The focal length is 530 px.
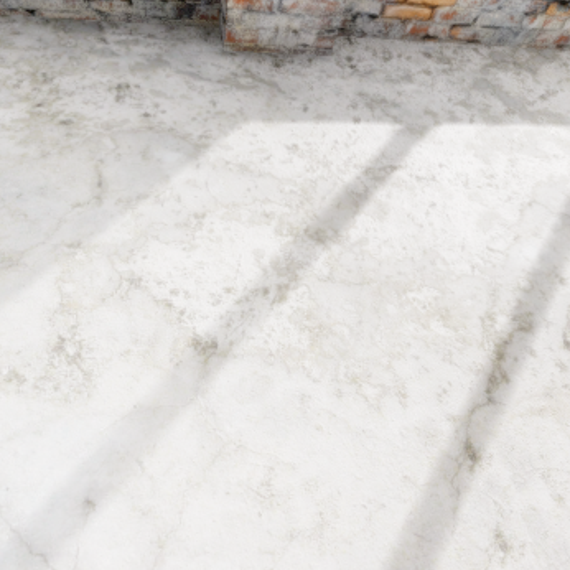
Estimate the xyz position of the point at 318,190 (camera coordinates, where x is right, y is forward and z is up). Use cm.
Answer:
(15, 237, 42)

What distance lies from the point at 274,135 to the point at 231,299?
3.13 ft

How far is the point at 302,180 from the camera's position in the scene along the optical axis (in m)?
2.38

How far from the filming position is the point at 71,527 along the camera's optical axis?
4.71ft

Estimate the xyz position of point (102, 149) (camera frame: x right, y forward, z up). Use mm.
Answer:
(-766, 2271, 568)

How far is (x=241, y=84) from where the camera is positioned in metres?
2.70

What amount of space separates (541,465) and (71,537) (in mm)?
1518

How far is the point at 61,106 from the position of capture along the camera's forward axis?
2376mm

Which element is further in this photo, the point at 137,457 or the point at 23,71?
the point at 23,71

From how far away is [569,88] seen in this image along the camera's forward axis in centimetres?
328

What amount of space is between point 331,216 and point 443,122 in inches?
40.1

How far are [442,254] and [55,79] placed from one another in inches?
75.2

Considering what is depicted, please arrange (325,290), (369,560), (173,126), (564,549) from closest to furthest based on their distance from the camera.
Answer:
(369,560) → (564,549) → (325,290) → (173,126)

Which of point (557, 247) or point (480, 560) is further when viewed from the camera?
point (557, 247)

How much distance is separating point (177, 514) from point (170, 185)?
4.28ft

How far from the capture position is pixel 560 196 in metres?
2.65

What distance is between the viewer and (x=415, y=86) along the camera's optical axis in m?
2.98

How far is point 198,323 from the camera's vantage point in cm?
187

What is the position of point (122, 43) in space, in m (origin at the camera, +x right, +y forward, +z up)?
(-0.81, 2.71, 1.20)

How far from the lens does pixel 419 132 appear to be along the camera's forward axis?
2741 millimetres

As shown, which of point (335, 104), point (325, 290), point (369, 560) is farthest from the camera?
point (335, 104)

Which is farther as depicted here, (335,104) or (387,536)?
(335,104)

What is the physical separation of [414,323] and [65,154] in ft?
5.18
